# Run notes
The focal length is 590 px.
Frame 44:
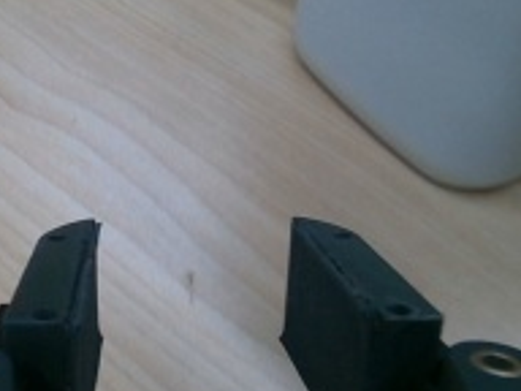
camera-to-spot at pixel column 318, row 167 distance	215 millimetres
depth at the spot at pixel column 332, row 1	214 millimetres
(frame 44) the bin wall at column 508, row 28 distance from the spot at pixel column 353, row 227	71 millimetres
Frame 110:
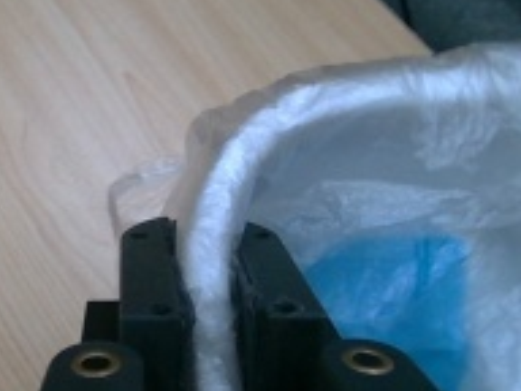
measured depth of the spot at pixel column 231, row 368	86 millimetres
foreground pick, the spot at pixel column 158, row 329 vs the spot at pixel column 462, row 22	the spot at pixel column 158, row 329
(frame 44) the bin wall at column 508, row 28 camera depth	177 millimetres
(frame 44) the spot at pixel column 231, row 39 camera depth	246 millimetres
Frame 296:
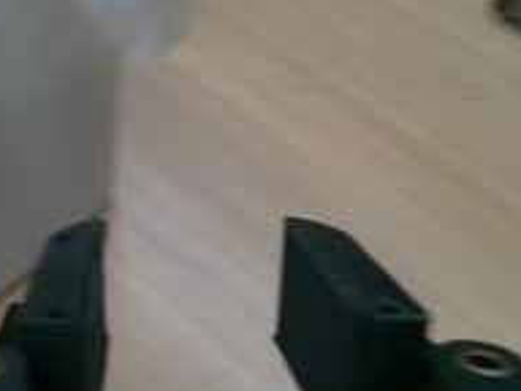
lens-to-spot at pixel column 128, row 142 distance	274 millimetres
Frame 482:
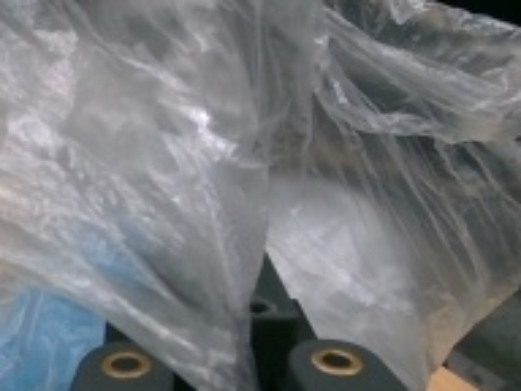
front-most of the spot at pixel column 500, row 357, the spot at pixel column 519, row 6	the spot at pixel column 500, row 357
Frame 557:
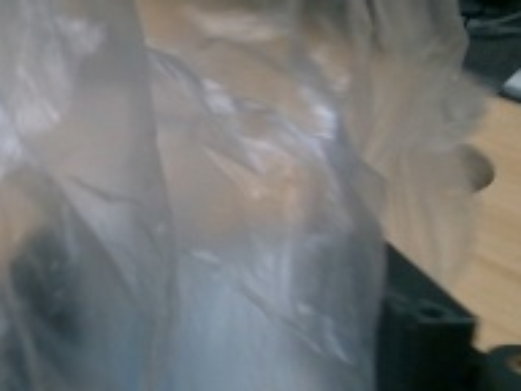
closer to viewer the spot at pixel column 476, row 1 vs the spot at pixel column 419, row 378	the spot at pixel column 419, row 378
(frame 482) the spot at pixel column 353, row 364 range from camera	73 millimetres
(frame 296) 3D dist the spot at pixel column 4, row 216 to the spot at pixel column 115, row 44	68 millimetres
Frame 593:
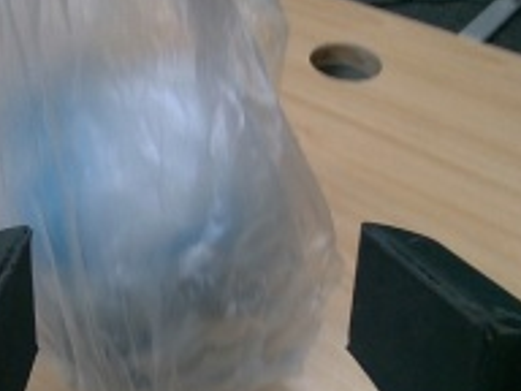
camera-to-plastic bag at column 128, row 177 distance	149 millimetres
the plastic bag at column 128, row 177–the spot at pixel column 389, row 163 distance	244 millimetres
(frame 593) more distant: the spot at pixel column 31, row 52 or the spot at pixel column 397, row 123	the spot at pixel column 397, row 123
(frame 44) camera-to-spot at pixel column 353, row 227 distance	203 millimetres
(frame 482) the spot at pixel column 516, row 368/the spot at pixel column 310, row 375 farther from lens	the spot at pixel column 516, row 368
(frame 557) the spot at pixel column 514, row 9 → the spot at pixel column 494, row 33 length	136 millimetres
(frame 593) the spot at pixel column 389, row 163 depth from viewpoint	368 millimetres
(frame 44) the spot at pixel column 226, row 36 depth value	246 millimetres
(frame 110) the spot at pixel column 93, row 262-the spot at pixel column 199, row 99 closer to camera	the spot at pixel column 93, row 262
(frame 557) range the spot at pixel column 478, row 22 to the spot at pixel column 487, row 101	1694 millimetres
